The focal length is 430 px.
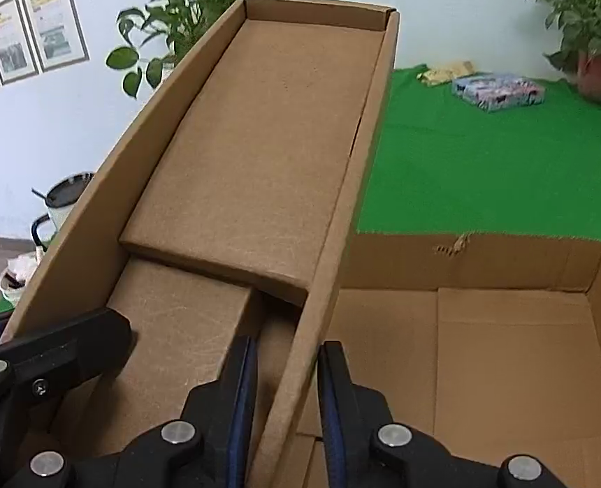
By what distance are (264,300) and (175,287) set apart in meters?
0.033

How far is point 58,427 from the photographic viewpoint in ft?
0.401

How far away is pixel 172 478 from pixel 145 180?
0.128 metres

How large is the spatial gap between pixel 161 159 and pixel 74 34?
1174 millimetres

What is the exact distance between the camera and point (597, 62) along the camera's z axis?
671mm

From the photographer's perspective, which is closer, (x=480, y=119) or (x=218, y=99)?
(x=218, y=99)

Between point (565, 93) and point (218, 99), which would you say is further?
point (565, 93)

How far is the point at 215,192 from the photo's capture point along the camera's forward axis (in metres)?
0.161

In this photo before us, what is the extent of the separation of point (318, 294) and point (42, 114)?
1.463 metres

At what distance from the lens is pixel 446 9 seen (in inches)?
32.97

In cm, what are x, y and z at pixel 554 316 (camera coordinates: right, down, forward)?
(23.1, 6.7, 33.6)

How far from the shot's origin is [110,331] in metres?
0.132

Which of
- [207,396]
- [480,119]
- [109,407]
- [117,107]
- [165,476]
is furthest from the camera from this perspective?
[117,107]

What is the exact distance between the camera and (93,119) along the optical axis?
1.191 m

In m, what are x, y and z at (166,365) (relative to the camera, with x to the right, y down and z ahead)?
(-0.044, 0.041, 0.134)

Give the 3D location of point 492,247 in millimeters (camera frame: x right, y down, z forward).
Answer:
(169, 4, 351)

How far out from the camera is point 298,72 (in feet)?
0.642

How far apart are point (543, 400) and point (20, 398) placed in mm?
333

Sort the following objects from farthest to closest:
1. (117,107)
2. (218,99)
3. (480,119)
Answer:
(117,107)
(480,119)
(218,99)

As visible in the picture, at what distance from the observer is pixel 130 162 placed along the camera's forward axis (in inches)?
6.21

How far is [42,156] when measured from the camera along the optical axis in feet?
4.301

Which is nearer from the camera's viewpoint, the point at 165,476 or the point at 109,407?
the point at 165,476

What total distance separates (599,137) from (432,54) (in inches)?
18.02
